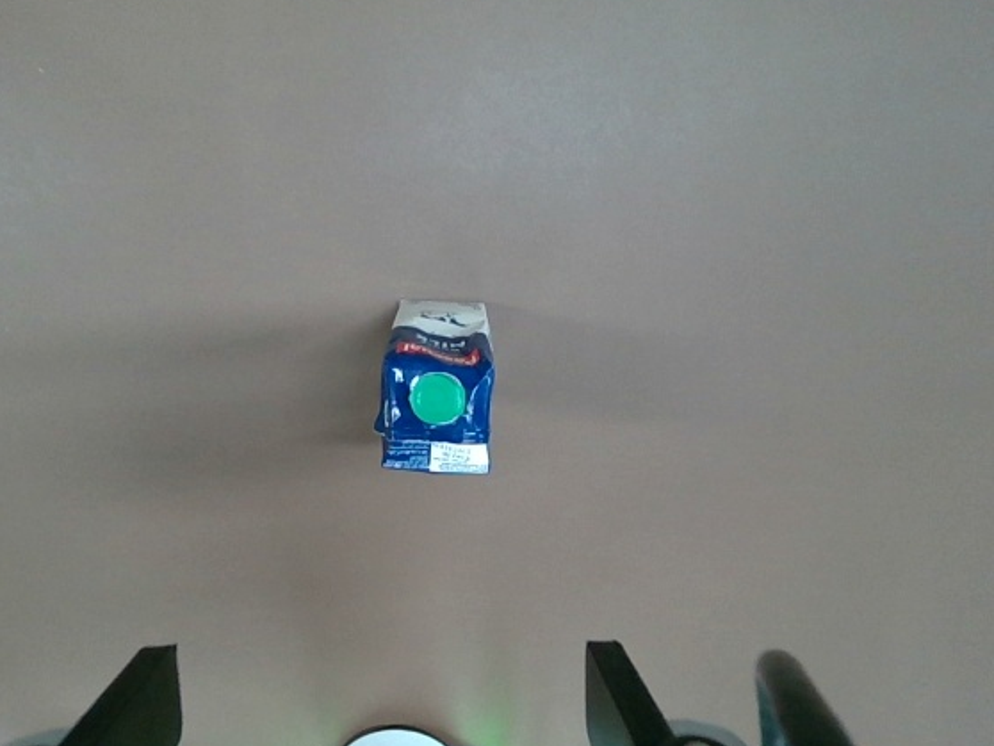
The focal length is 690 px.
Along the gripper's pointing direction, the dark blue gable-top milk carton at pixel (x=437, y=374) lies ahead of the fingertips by 27.2 centimeters.
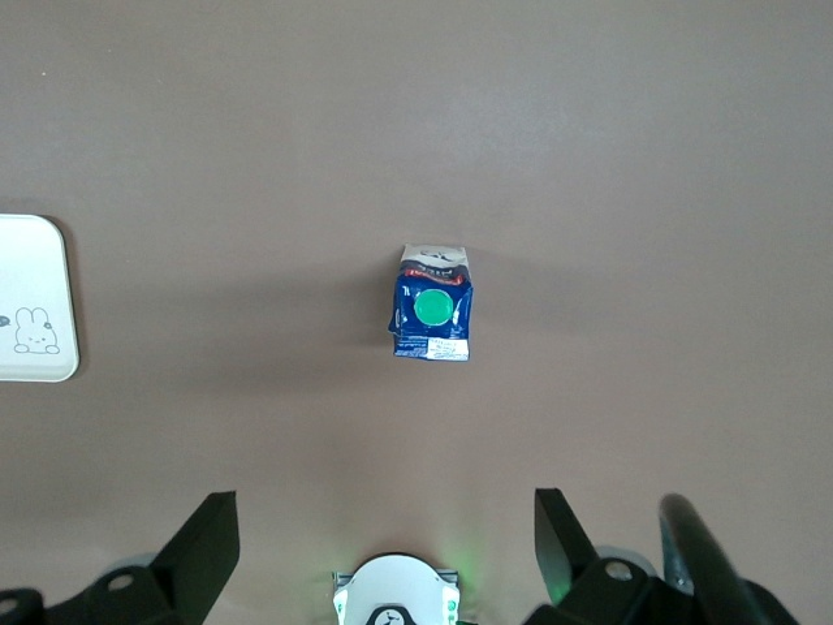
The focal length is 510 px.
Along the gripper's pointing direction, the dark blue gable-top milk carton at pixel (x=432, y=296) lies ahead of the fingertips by 29.1 centimeters.
